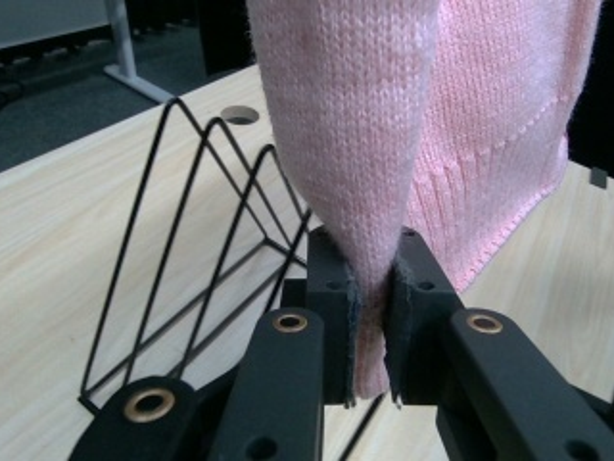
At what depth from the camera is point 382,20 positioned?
6.3 cm

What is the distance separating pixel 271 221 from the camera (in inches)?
16.40

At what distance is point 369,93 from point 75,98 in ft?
6.569

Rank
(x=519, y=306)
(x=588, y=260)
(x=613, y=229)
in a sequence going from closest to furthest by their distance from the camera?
(x=519, y=306), (x=588, y=260), (x=613, y=229)

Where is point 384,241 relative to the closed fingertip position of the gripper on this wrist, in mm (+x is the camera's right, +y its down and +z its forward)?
(2, -5, -27)

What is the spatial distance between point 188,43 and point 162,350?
2.309 m

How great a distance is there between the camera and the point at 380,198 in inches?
3.16

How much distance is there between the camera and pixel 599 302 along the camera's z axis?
0.390m

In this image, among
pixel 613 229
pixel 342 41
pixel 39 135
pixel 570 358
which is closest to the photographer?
pixel 342 41

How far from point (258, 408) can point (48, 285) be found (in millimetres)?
348

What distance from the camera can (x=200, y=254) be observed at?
0.377 meters

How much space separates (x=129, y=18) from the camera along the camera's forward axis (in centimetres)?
215.1

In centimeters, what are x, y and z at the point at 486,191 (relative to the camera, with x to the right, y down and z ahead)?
(6.5, -1.4, 14.8)

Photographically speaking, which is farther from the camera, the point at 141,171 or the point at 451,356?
the point at 141,171

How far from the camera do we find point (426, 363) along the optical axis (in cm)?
7.9

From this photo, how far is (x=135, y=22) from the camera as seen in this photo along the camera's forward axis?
218.3 cm

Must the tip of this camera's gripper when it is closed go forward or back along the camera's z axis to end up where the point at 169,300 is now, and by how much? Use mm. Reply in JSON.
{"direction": "forward", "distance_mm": 227}

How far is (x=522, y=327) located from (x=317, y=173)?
0.350 m

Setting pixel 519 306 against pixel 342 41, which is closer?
pixel 342 41

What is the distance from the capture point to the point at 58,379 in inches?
11.29

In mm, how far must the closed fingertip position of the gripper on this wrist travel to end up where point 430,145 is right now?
38

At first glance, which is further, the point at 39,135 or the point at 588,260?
the point at 39,135

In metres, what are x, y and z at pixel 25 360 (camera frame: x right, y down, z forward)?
(-0.194, 0.089, 0.294)

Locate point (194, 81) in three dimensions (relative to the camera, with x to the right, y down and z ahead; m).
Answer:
(-0.526, -0.700, 1.977)

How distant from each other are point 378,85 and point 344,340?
47 millimetres

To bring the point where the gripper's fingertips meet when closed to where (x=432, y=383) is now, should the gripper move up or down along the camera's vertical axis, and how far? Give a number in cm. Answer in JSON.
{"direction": "down", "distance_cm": 2.2}

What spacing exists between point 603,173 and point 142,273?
59.8 centimetres
